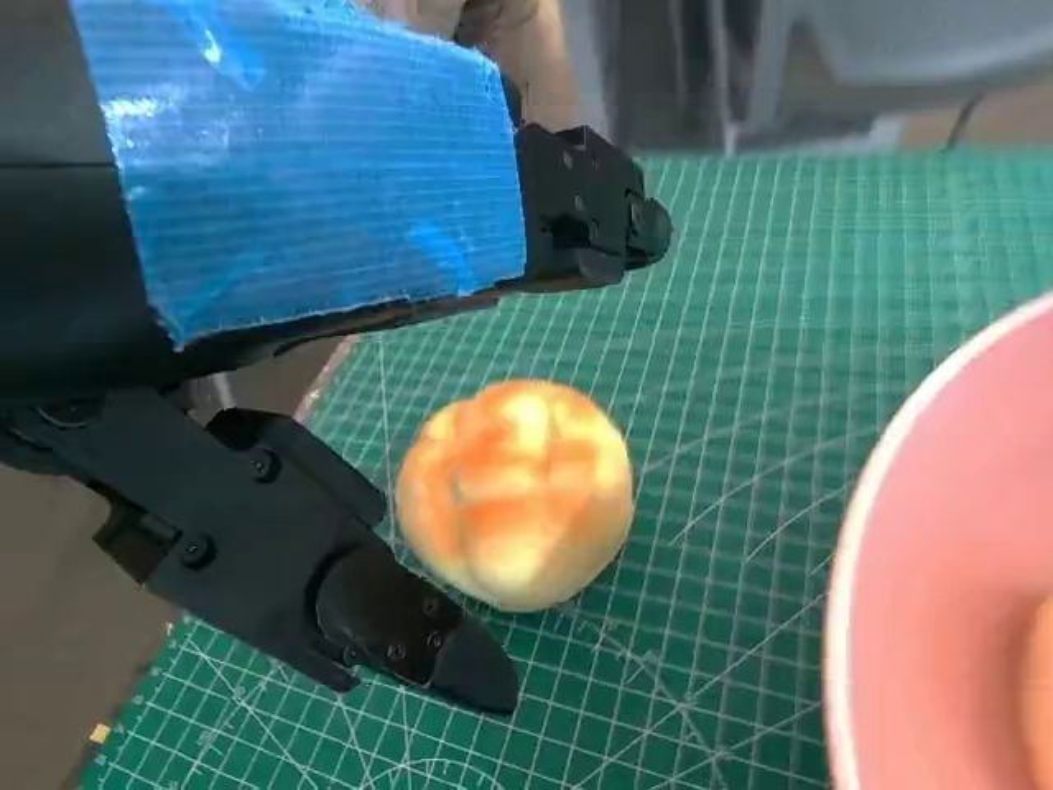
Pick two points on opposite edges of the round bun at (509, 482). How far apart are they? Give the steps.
True span ≈ 7.5 cm
Edge pixels: (438, 411), (600, 573)
Span in pixels = √((600 − 438)² + (573 − 411)²) = 229 px
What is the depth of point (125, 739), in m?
0.215
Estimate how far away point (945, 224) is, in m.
0.275
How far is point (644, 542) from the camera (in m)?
0.218
